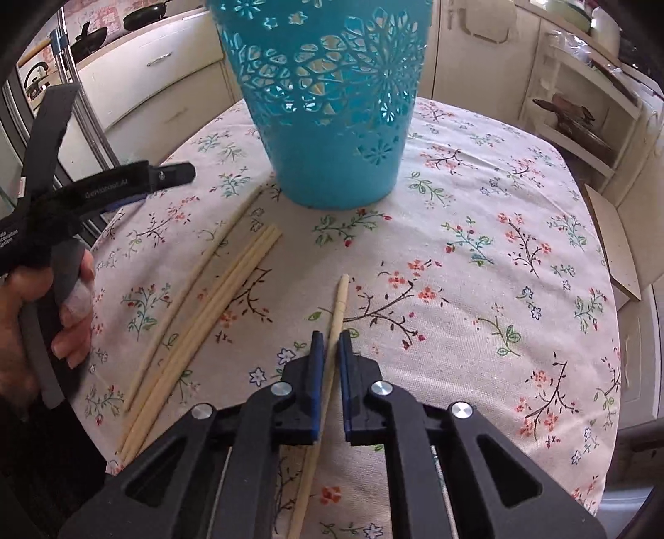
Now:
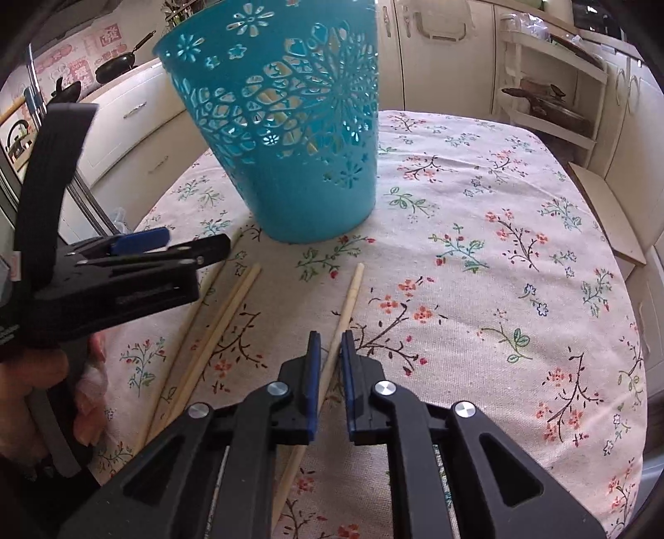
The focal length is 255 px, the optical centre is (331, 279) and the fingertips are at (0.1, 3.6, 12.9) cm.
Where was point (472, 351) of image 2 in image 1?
[467, 338]
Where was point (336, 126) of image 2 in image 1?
[376, 105]
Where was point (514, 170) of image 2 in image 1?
[532, 179]
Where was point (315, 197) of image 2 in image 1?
[342, 167]
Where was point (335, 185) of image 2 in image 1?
[363, 160]
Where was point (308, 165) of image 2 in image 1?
[343, 136]
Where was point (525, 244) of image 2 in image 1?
[530, 250]
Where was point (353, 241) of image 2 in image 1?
[370, 216]
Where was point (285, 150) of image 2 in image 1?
[323, 119]
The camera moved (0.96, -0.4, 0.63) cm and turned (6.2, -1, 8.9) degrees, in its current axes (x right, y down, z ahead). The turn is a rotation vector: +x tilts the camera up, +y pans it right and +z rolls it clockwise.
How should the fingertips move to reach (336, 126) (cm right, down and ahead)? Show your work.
In image 1: (376, 105)
Lens distortion: too large to triangulate
Depth by eye ≈ 11.3 cm
Right of the camera ≈ 0.2 cm
Down from the camera ≈ -7.8 cm
Offset = (right, down, depth) - fingertips = (0.2, -7.8, 11.3) - (0.1, 3.6, 12.9) = (0.1, -11.4, -1.6) cm
Would closing now pinch that exact spot? no
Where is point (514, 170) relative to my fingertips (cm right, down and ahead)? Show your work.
In image 1: (532, 179)
Lens distortion: too large to triangulate
Depth by eye ≈ 19.2 cm
Right of the camera ≈ 18.6 cm
Down from the camera ≈ -11.1 cm
Offset = (right, down, depth) - fingertips = (18.6, -11.1, 19.2) - (0.1, 3.6, 12.9) = (18.5, -14.7, 6.3) cm
Would closing now pinch that exact spot? no
